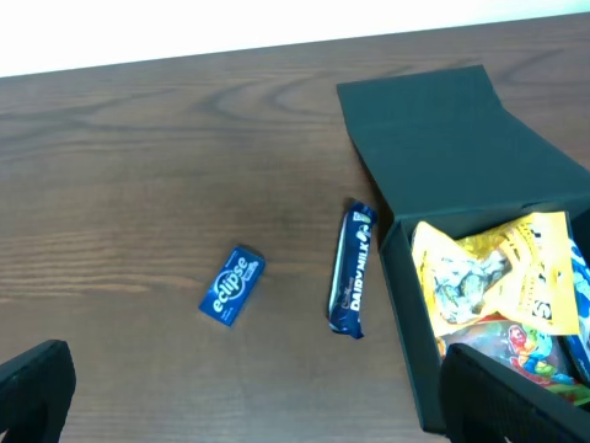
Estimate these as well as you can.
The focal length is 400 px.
**To center the gripper on the blue Oreo packet near x=231, y=287, go left or right? Format: JSON**
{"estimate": "left"}

**Would a 370 millimetres advance of the TCP along its approach vector fall short of the blue Oreo packet near x=231, y=287? Format: JSON**
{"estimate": false}

**Looking at this frame, how far are the fingertips from the lid, in millimeters? Format: JSON**
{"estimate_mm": 426}

